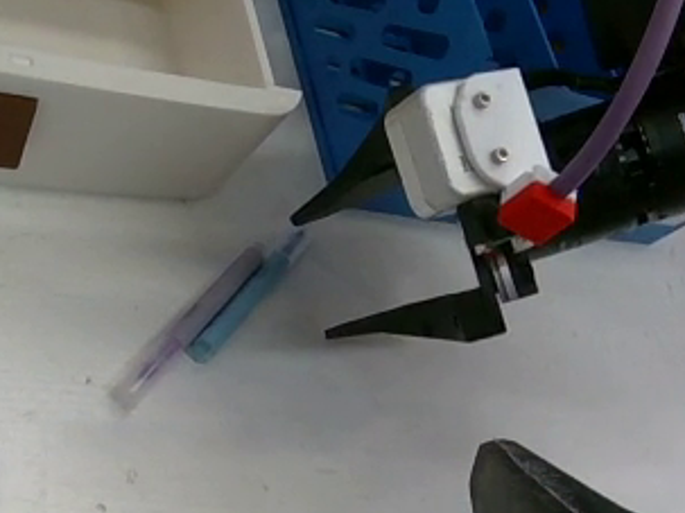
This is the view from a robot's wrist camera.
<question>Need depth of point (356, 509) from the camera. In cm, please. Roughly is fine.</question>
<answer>42 centimetres</answer>
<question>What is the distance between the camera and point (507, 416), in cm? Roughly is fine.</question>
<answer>52 centimetres</answer>
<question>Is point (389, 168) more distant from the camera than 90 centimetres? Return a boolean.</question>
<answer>false</answer>
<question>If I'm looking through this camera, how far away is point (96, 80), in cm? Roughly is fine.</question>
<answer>35 centimetres</answer>
